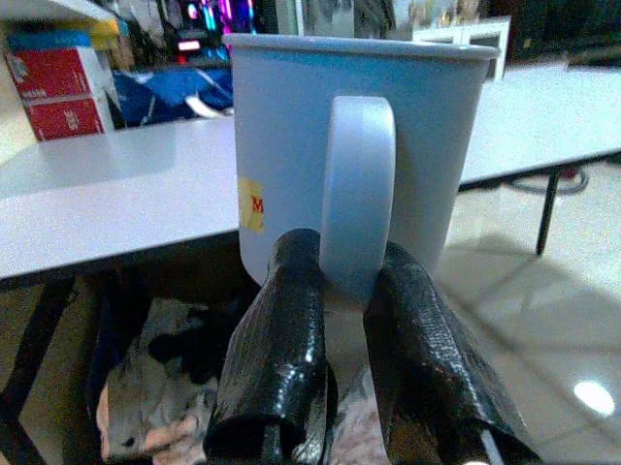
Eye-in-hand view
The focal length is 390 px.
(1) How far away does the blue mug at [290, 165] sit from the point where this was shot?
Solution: 10.9cm.
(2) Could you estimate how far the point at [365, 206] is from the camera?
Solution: 7.7cm.
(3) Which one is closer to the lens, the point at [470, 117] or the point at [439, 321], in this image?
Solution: The point at [439, 321].
